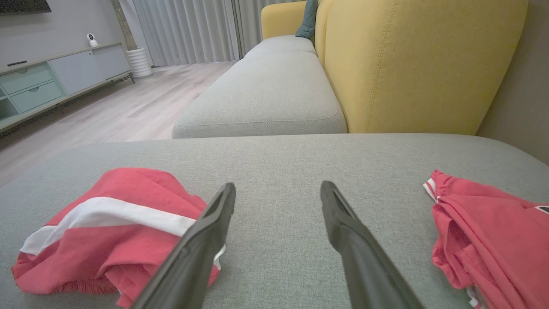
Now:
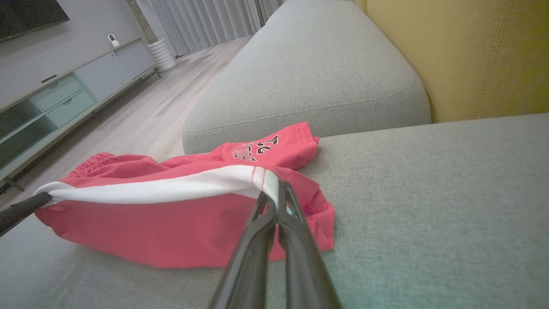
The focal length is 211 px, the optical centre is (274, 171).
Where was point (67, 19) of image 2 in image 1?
[48, 10]
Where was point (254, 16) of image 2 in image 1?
[234, 46]
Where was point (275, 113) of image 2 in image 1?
[248, 120]
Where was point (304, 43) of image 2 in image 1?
[273, 79]
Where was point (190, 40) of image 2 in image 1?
[169, 54]
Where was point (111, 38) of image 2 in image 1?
[90, 37]
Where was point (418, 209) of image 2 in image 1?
[312, 158]
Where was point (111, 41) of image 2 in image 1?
[89, 40]
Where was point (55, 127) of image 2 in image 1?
[16, 112]
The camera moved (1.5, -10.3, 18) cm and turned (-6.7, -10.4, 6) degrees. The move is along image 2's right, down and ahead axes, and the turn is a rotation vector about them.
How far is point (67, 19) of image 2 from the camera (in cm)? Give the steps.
In image 1: (48, 10)
Lens distortion: too large to triangulate
Depth ~ 195.3 cm
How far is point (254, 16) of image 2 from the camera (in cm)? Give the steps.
In image 1: (234, 46)
Lens distortion: small
Without the rotation = (234, 46) rotated by (6.7, 10.4, -6) degrees = (256, 17)
Parallax in x = 256 - 254 = 2 px, too small to triangulate
Depth ~ 300.5 cm
